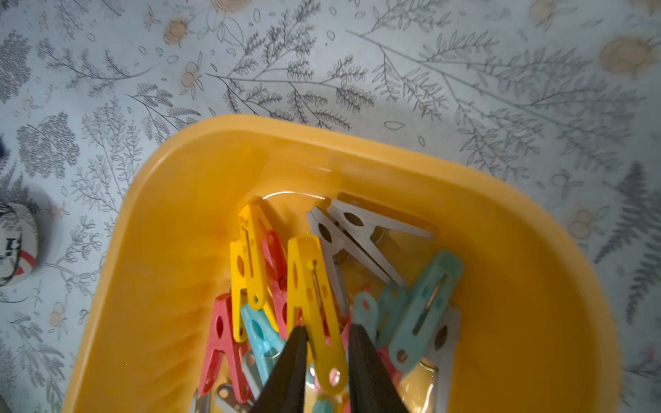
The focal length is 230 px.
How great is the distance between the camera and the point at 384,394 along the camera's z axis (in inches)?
2.41

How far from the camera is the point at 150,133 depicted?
6.99 inches

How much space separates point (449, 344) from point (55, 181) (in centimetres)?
30.7

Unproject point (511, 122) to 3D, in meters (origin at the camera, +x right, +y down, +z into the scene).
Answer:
(0.101, -0.043, 0.126)

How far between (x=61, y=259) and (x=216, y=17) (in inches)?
8.49

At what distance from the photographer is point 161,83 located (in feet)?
0.587

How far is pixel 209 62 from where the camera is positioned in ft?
0.564

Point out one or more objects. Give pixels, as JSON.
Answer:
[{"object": "yellow clothespin", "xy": [314, 304]}]

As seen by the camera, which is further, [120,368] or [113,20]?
[113,20]

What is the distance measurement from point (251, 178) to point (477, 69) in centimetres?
14.2

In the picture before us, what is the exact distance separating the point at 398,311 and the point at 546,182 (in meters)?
0.100

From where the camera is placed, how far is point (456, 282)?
114 mm

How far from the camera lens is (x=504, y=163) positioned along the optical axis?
12.6 centimetres

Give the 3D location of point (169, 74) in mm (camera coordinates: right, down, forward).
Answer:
(-121, -95, 178)

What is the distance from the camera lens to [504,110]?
12.7 cm

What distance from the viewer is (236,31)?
169 mm

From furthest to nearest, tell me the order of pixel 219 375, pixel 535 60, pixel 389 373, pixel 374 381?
pixel 219 375 → pixel 535 60 → pixel 389 373 → pixel 374 381

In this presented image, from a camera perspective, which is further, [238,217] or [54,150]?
[54,150]
